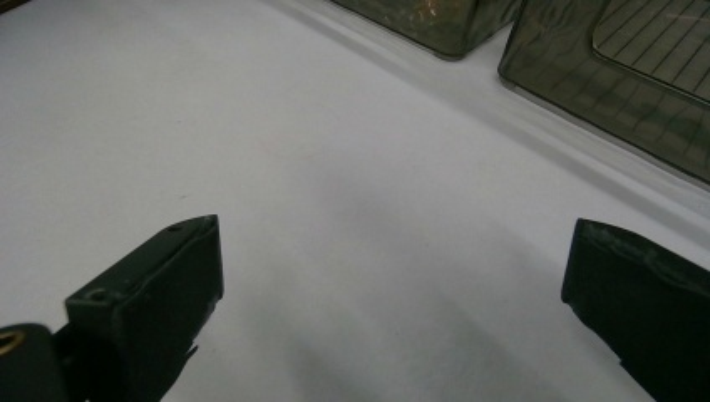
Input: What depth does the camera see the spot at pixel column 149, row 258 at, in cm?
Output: around 6.7 centimeters
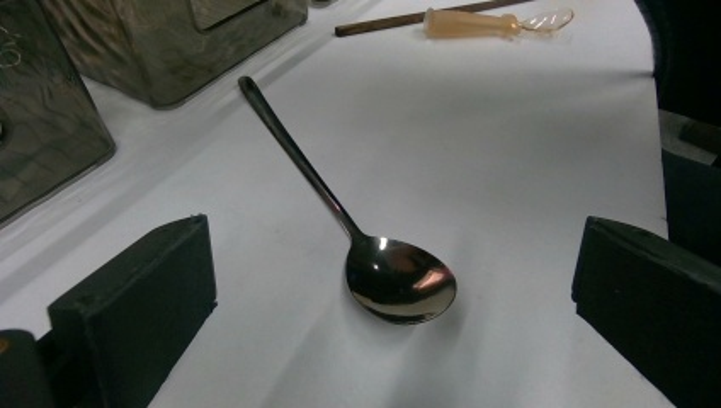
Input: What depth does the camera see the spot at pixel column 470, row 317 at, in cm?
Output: around 14.6 centimeters
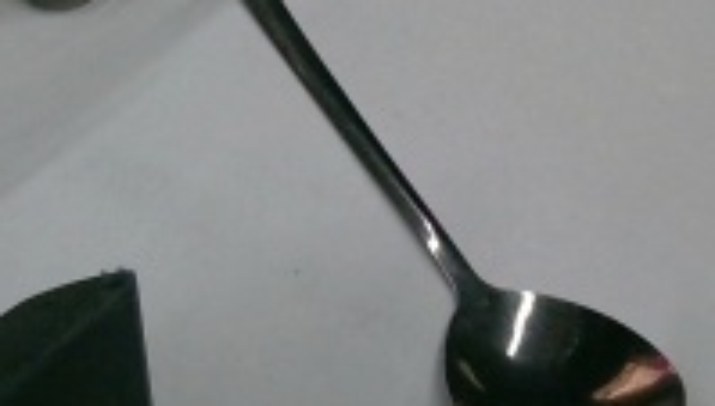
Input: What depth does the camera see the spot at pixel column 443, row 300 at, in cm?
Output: around 15.8 centimeters
